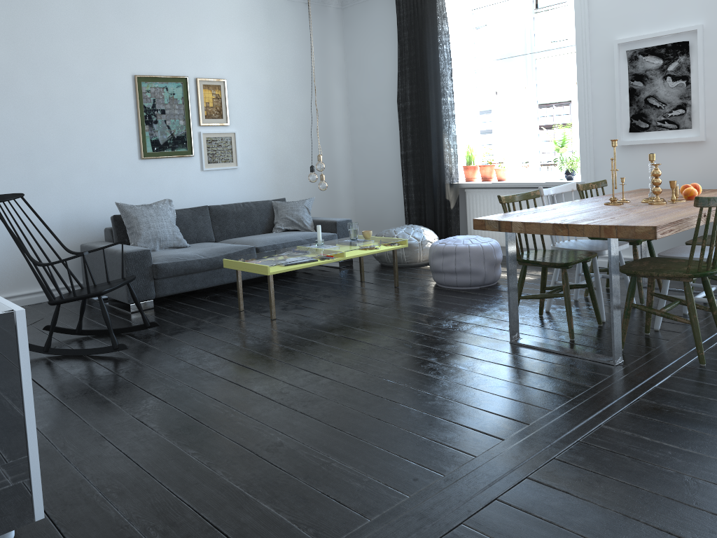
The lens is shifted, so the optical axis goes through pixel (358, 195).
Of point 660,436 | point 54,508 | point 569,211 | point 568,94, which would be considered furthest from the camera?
point 568,94

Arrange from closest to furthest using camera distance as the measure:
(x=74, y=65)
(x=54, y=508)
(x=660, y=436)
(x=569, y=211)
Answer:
(x=54, y=508) → (x=660, y=436) → (x=569, y=211) → (x=74, y=65)

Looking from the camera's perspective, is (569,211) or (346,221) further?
(346,221)

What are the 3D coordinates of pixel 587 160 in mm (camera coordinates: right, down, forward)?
(2037, -315, 5493)

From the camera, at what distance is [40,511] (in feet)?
5.80

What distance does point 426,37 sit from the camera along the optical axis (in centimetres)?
659

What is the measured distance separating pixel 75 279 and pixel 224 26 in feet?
11.4

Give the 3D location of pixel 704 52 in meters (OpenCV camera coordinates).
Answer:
(2.66, -1.10, 4.74)

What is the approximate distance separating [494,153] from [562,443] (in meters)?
4.63

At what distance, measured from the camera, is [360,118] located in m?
7.67

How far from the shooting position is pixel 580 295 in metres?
4.50

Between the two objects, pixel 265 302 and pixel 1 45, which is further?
pixel 1 45

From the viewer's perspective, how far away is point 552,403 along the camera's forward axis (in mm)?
2653

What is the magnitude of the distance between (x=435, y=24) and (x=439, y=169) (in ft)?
4.99

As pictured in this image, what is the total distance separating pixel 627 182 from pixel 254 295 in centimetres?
332

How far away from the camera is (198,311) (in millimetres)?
4732

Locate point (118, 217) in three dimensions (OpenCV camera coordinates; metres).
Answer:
(-2.15, 0.20, 5.52)

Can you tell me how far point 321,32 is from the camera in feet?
24.7

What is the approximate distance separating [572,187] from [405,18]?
10.7 ft

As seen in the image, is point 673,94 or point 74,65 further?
point 74,65

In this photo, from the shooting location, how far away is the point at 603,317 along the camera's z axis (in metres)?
3.80

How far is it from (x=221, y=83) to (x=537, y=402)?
16.3 feet

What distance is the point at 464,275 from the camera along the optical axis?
493 centimetres
